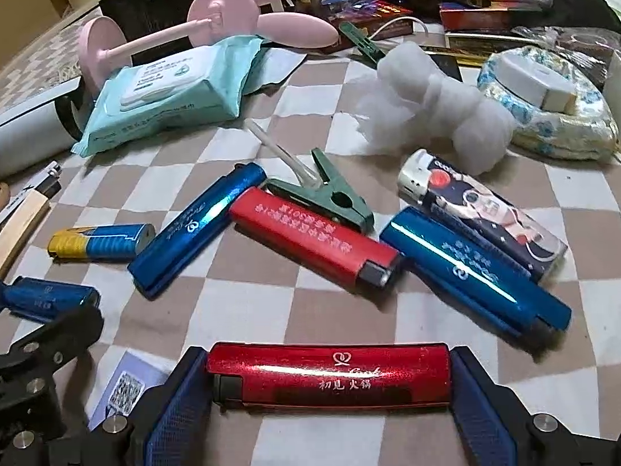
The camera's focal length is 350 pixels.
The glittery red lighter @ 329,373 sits 10.4cm from the camera.
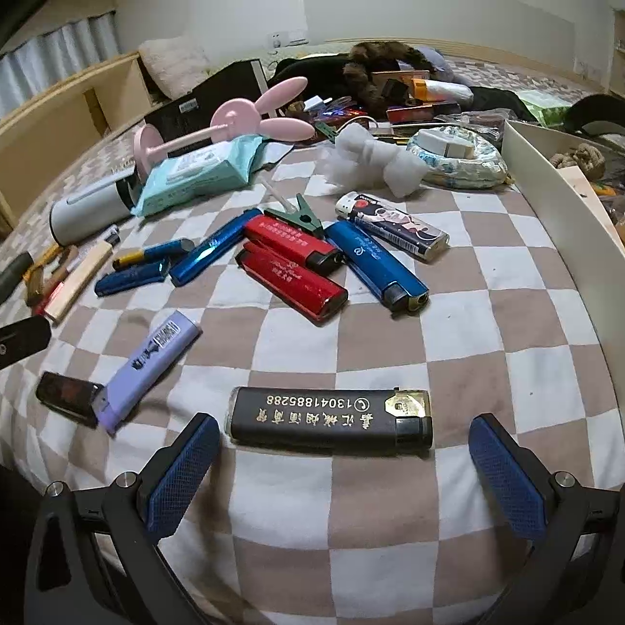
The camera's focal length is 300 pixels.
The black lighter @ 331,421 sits 10.5cm from the camera.
